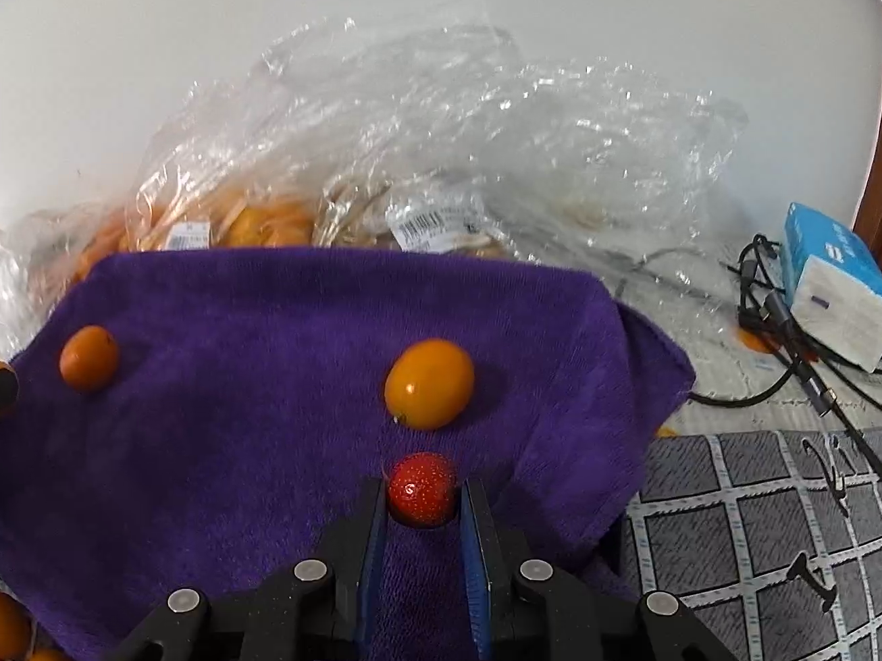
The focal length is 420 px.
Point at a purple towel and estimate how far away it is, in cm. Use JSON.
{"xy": [236, 433], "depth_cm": 16.8}
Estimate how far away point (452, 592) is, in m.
0.120
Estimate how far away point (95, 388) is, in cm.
18.6
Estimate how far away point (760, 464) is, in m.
0.135
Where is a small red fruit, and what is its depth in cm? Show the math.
Location: (423, 479)
Edge pixels: (422, 452), (422, 527)
Span in the image = 527 - 452 = 75 px
Real span ≈ 2.2 cm
Depth = focal length · real span / span in the image = 420 · 2.2 / 75 = 12.3 cm
